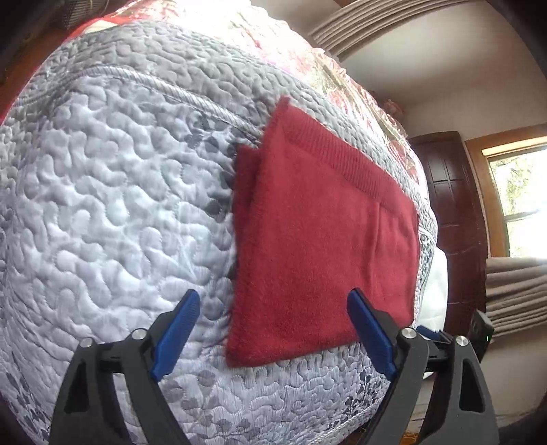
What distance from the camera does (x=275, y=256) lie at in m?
0.20

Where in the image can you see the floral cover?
(308, 58)

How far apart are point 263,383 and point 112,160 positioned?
10.12 inches

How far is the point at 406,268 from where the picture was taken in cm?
40.1

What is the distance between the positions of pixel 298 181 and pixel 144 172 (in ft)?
0.54

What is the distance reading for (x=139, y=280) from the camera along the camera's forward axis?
0.13m

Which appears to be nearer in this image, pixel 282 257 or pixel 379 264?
pixel 282 257

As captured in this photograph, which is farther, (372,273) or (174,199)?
(372,273)

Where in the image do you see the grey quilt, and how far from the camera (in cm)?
[113,212], 12.8 cm

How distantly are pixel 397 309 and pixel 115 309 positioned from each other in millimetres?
457

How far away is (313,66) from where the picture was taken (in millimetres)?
742

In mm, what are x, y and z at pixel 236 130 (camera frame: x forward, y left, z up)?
(207, 40, 111)

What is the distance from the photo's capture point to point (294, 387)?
0.21 meters

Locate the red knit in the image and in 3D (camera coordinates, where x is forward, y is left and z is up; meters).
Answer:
[321, 246], at (0.247, -0.058, -0.017)

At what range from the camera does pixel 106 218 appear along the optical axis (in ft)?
0.41

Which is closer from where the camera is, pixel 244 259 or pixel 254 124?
pixel 244 259

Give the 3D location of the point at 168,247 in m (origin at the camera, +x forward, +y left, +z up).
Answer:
(0.150, 0.082, -0.011)

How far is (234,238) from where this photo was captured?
19.5 centimetres

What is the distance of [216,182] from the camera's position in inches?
7.46

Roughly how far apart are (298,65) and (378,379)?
1103 mm
